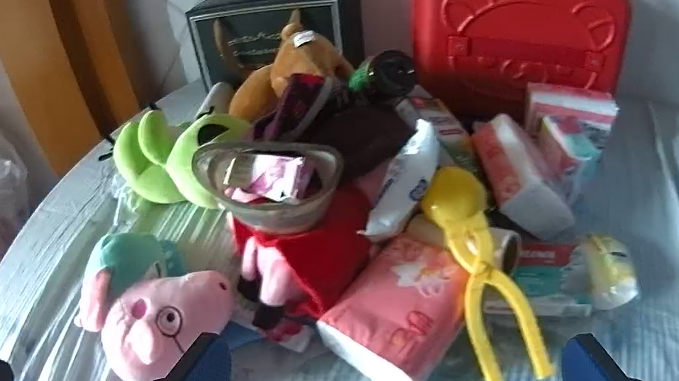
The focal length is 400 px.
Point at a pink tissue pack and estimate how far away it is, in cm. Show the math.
Position in the image: (396, 322)
Endpoints: (358, 278), (449, 345)
Span in the image = √((449 - 358)² + (345 - 278)²) = 113 px
Real span ≈ 8.8 cm
Depth = focal length × real span / span in the image = 400 × 8.8 / 113 = 31.2 cm
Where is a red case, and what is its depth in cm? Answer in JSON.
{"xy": [496, 23], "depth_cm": 43.7}
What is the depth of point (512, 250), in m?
0.34
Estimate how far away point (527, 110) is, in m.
0.48
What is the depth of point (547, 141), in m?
0.43
